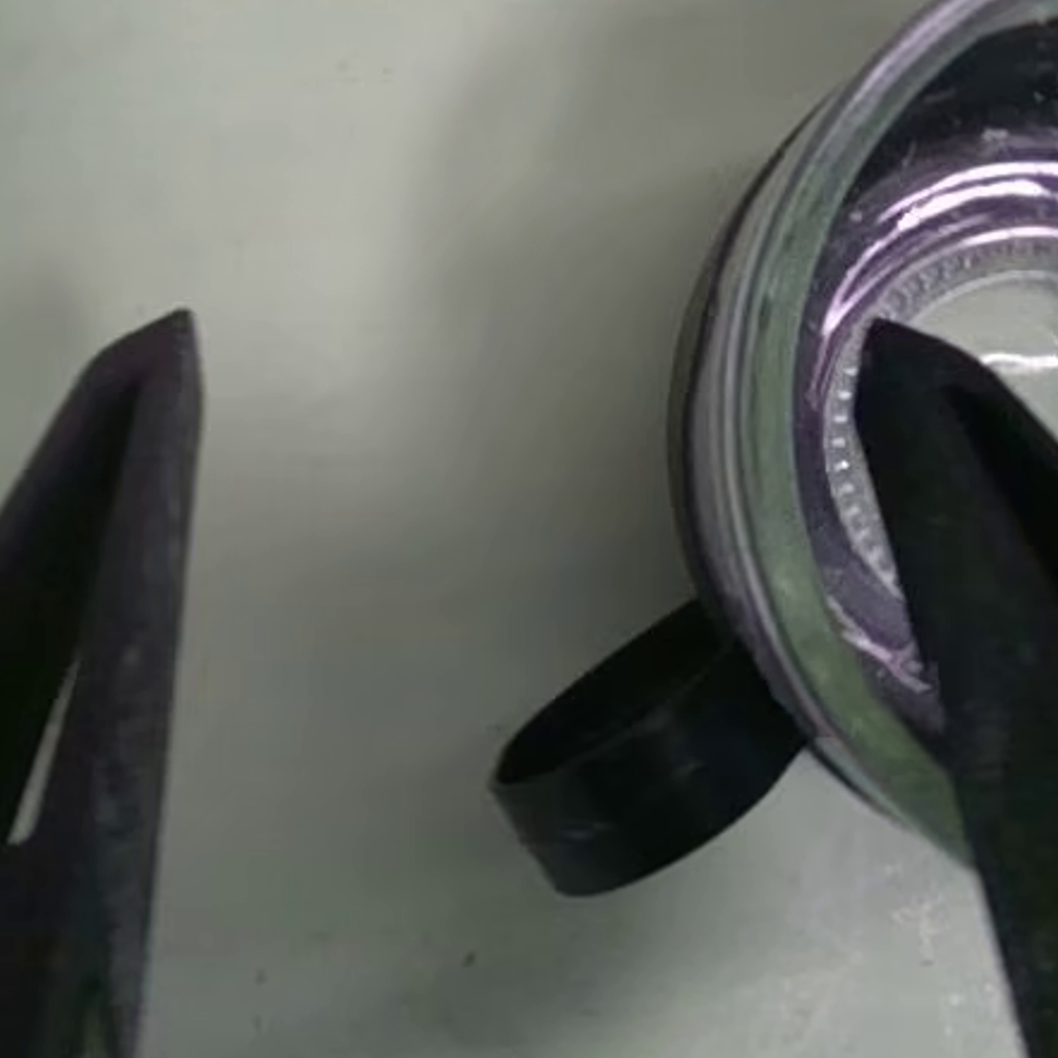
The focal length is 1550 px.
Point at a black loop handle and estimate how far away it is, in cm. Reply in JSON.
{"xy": [628, 771], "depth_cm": 12.3}
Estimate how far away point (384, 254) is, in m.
0.16
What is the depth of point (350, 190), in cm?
15.9
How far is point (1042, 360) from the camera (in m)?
0.16
